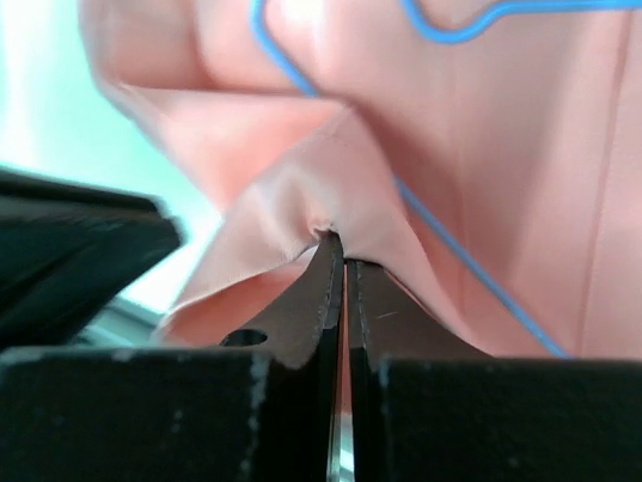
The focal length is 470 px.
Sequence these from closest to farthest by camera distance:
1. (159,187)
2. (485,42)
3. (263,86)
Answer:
(485,42) → (263,86) → (159,187)

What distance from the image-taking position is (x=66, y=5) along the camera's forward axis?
0.256m

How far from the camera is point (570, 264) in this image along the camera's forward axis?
15.4 centimetres

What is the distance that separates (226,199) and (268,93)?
0.049 metres

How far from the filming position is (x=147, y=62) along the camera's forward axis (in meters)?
0.222

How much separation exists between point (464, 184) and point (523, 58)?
4.6cm

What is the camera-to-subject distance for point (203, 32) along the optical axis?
0.211 metres

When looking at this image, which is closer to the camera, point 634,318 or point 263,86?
point 634,318

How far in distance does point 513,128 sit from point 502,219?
32mm

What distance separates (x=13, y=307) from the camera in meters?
0.143

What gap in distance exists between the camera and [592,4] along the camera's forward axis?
0.413 ft

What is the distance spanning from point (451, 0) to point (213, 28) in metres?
0.111

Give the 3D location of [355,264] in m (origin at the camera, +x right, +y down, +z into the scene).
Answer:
(0.010, 0.006, 0.129)

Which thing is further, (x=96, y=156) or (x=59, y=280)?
(x=96, y=156)

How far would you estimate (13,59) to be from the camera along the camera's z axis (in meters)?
0.292

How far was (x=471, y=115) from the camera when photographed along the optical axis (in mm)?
153

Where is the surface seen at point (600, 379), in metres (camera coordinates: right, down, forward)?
(0.025, 0.012, 0.039)
